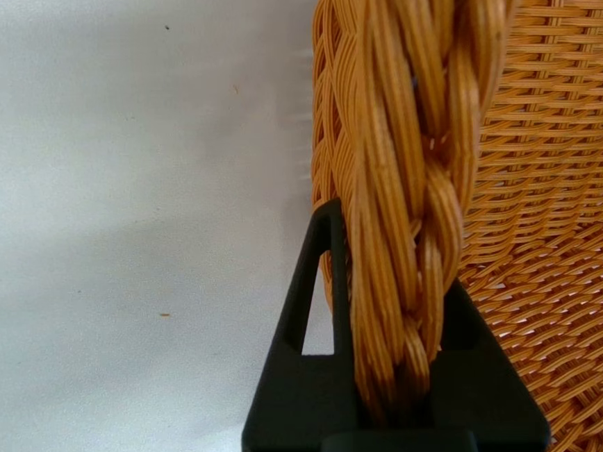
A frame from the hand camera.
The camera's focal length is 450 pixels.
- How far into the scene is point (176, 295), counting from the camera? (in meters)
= 0.158
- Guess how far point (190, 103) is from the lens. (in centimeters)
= 13.3
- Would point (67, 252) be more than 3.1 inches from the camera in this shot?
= yep
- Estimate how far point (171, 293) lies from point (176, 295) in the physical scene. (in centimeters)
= 0.2
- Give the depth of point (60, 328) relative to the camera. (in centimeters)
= 14.6
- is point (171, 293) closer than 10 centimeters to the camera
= nope
